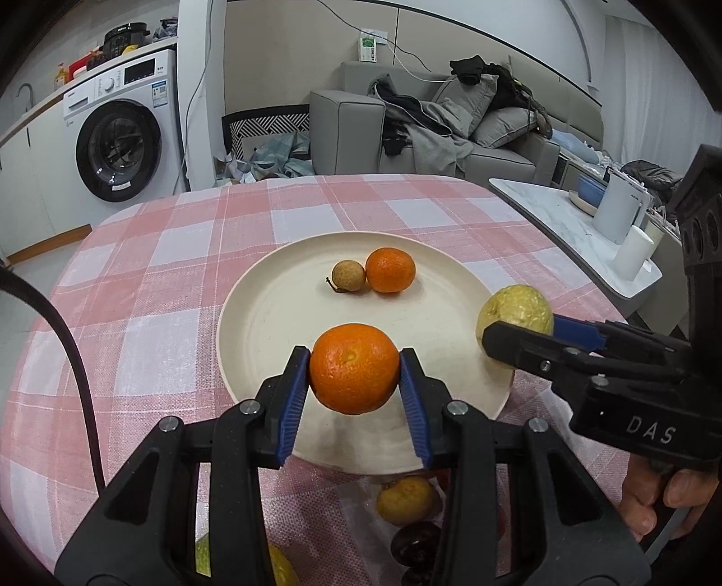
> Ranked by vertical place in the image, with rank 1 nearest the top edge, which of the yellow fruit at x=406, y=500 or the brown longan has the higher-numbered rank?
the yellow fruit
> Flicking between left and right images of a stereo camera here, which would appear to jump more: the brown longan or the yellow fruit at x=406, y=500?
the yellow fruit
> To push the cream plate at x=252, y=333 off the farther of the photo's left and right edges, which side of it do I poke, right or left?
left
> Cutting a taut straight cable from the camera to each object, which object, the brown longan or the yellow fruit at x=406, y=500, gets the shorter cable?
the yellow fruit
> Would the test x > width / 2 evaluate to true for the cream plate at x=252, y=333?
no
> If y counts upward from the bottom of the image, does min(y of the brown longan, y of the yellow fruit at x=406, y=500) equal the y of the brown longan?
no
